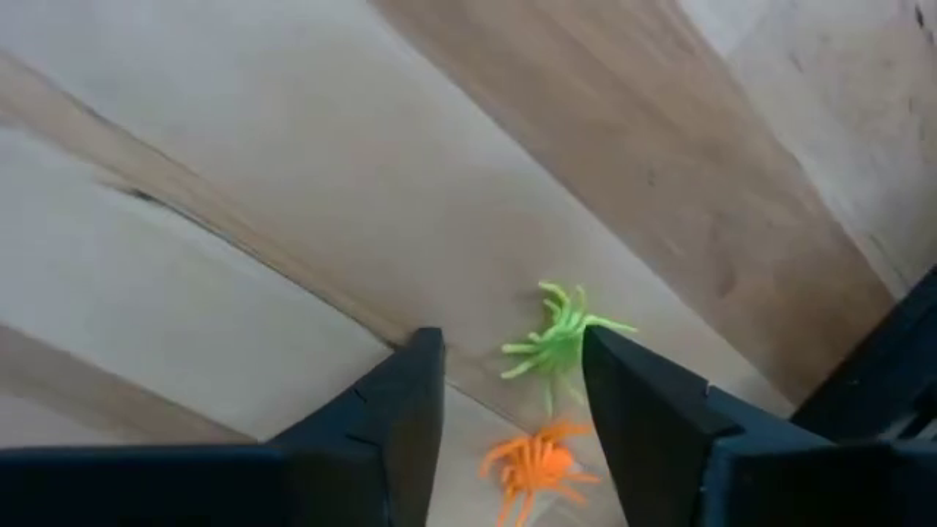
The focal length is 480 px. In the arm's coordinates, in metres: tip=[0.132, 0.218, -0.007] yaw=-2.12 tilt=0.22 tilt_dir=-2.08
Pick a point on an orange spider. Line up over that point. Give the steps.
Orange spider: pixel (535, 461)
Where the gripper would land: (518, 334)
Error right in the image ≈ 0.006 m
Error up in the image ≈ -0.039 m
Image right, in the arm's axes = (cos(yaw), sin(yaw)) = (cos(-2.12), sin(-2.12)) = (-0.522, -0.853)
Image up, in the arm's axes = (-sin(yaw), cos(yaw)) = (0.853, -0.522)
Move = error right × image right + error up × image up = 0.006 × (-0.522, -0.853) + (-0.039) × (0.853, -0.522) = (-0.036, 0.015) m
Goal = tip + move = (0.132, 0.218) + (-0.036, 0.015) = (0.096, 0.233) m
Length of the move = √((-0.036)² + 0.015²) = 0.039 m
Lined up to begin with (within 0.02 m)? 0.039 ≥ 0.02, so no
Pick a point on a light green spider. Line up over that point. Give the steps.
Light green spider: pixel (561, 340)
Where the gripper would land: (518, 334)
Error right in the image ≈ 0.011 m
Error up in the image ≈ -0.003 m
Image right, in the arm's axes = (cos(yaw), sin(yaw)) = (cos(-2.12), sin(-2.12)) = (-0.522, -0.853)
Image up, in the arm's axes = (-sin(yaw), cos(yaw)) = (0.853, -0.522)
Move = error right × image right + error up × image up = 0.011 × (-0.522, -0.853) + (-0.003) × (0.853, -0.522) = (-0.008, -0.008) m
Goal = tip + move = (0.132, 0.218) + (-0.008, -0.008) = (0.124, 0.210) m
Length of the move = √((-0.008)² + (-0.008)²) = 0.011 m
Lined up to begin with (within 0.02 m)? 0.011 < 0.02, so yes
